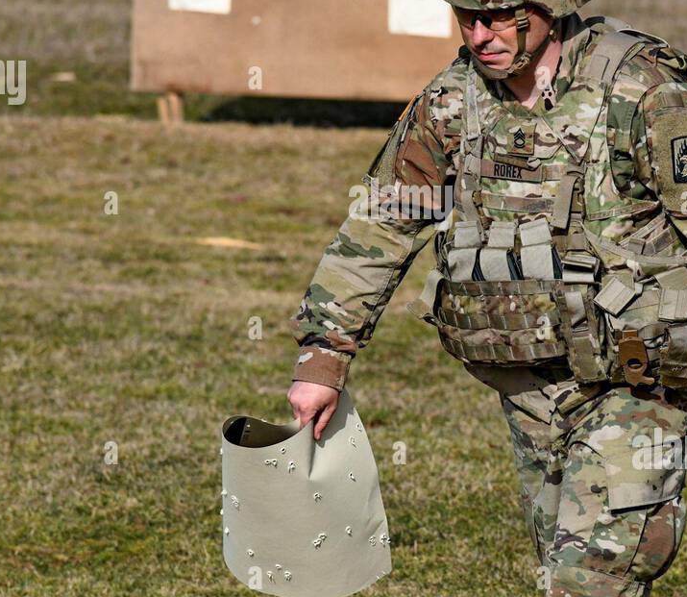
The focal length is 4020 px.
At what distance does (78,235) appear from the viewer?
27.2 meters

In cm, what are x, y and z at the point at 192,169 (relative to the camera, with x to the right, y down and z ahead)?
(-116, -99, 3079)

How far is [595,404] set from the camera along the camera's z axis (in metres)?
10.8

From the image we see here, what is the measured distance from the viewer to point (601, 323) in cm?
1065

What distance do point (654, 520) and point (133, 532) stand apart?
259 inches

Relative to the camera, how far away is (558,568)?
10456 millimetres

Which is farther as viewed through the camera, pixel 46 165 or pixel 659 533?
pixel 46 165

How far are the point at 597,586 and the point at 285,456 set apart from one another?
1022mm

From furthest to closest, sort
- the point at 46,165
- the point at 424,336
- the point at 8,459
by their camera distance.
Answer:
1. the point at 46,165
2. the point at 424,336
3. the point at 8,459

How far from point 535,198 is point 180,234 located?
54.8ft

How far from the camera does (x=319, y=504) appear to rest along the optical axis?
1106 cm

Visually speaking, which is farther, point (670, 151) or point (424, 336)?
point (424, 336)

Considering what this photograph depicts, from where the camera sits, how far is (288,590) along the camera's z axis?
11.3 meters

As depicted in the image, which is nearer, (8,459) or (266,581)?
(266,581)

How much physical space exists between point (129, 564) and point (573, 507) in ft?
19.0

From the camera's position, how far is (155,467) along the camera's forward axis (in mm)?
18275

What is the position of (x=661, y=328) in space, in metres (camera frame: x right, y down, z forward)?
(0.83, 0.08, 10.44)

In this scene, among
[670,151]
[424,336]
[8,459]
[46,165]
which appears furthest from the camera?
[46,165]

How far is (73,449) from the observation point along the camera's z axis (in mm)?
18717

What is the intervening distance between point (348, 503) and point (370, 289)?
0.60 meters

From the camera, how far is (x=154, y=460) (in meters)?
18.4

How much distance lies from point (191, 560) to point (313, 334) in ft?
16.6

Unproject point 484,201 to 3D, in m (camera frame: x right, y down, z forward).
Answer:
(0.39, -0.26, 10.95)
